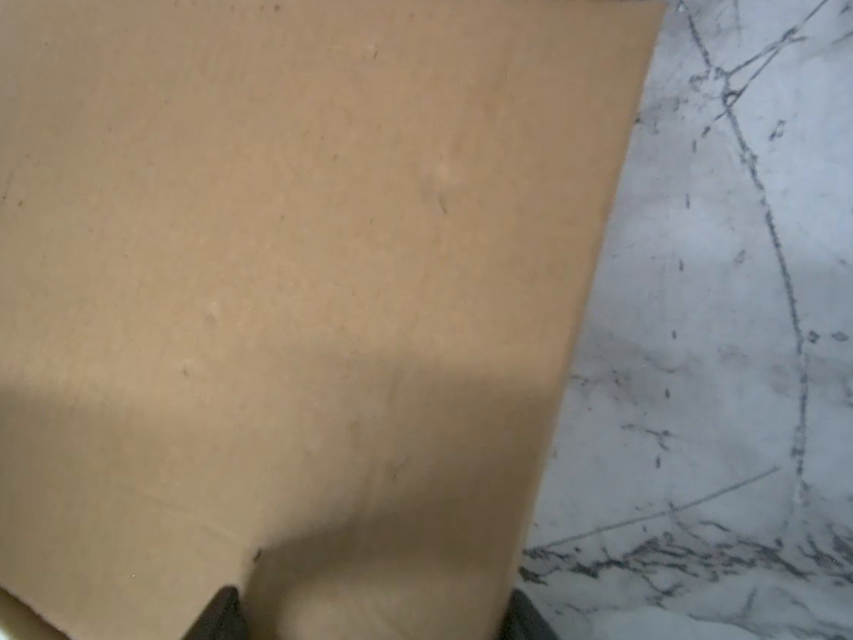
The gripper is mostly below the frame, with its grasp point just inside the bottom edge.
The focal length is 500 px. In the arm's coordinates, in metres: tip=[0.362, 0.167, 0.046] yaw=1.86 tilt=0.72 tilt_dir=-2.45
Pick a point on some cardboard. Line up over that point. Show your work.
Cardboard: pixel (215, 344)
Where the gripper would land: (382, 624)
Gap right in the picture ≈ -0.035 m
Gap up in the picture ≈ 0.050 m
Picture right, in the arm's axes = (cos(yaw), sin(yaw)) = (cos(1.86), sin(1.86)) = (-0.285, 0.958)
Picture up, in the arm's axes = (-sin(yaw), cos(yaw)) = (-0.958, -0.285)
Move = gap right · picture right + gap up · picture up = -0.035 · (-0.285, 0.958) + 0.050 · (-0.958, -0.285) = (-0.038, -0.048) m
Target = tip + move = (0.362, 0.167) + (-0.038, -0.048) = (0.324, 0.119) m
Distance to move = √((-0.038)² + (-0.048)²) = 0.061 m
Lined up before moving (within 0.02 m)? 0.061 ≥ 0.02, so no
